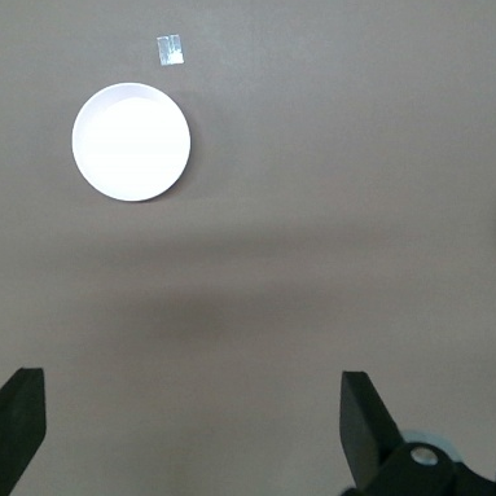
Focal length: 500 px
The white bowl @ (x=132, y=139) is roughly 12.0 cm across.
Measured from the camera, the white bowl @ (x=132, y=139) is 54.7 cm away.
